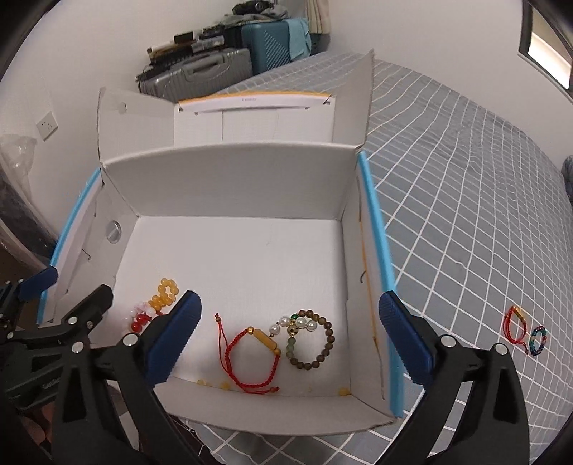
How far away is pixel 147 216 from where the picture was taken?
11.97 inches

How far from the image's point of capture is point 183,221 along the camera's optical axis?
299 millimetres

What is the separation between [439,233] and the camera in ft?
0.966

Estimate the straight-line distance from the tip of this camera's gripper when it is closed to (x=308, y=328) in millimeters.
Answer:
112

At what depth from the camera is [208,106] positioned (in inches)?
15.03

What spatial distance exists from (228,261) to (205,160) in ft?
0.411

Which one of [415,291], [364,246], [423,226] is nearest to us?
[364,246]

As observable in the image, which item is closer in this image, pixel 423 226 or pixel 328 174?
pixel 328 174

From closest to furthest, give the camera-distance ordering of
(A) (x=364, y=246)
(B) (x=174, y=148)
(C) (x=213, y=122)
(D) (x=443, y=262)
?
1. (A) (x=364, y=246)
2. (B) (x=174, y=148)
3. (D) (x=443, y=262)
4. (C) (x=213, y=122)

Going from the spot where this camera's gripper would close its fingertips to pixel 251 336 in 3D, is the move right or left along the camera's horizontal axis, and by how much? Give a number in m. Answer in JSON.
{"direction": "left", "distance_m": 0.045}

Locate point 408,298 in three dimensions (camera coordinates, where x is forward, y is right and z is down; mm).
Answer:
(236, 143, 80)

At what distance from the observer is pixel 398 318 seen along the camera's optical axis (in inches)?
3.42

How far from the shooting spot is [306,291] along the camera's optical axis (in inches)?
9.64

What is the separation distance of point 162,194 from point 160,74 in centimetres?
64.4

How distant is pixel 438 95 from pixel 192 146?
958mm

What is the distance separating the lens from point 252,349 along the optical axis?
0.685ft

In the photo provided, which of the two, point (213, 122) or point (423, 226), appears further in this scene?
point (213, 122)

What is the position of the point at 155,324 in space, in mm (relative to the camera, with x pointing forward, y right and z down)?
(72, -56, 38)

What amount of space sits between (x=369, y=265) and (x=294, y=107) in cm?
35.6

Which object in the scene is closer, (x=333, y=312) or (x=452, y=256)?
(x=333, y=312)

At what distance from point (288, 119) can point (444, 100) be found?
2.420ft

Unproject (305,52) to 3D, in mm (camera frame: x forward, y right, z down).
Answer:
(847, 67, -931)

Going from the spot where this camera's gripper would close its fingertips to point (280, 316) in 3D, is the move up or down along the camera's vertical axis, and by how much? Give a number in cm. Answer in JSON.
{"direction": "down", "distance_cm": 5.4}

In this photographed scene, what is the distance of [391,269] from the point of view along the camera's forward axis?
135mm

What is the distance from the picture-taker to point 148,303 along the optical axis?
0.216m

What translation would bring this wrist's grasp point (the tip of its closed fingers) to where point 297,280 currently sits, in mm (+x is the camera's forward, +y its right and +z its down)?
(124, 4, 18)

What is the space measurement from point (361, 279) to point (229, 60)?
908mm
